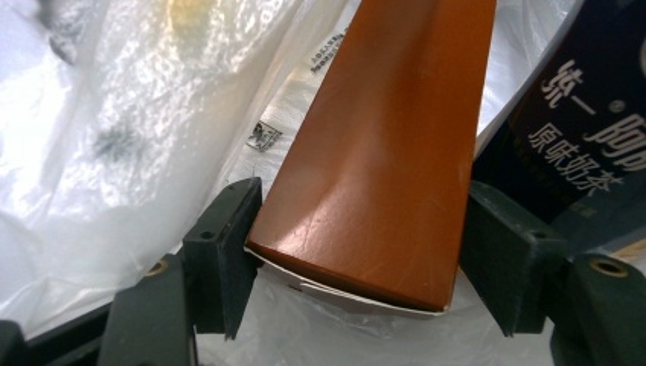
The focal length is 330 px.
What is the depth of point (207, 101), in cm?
14.3
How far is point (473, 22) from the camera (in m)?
0.097
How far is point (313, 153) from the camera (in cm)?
7.6
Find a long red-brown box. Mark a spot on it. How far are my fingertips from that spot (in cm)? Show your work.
Where the fingertips would meet: at (351, 204), depth ≈ 11.4 cm
Long red-brown box: at (357, 226), depth ≈ 6.9 cm
Forward = object depth − fingertip depth = 6.9 − 11.4 = -4.5 cm
Right of the fingertips ≈ -0.3 cm
Down from the fingertips ≈ 0.2 cm
Straight-line distance = √(forward² + right² + down²) = √((-4.5)² + (-0.3)² + 0.2²) = 4.5 cm
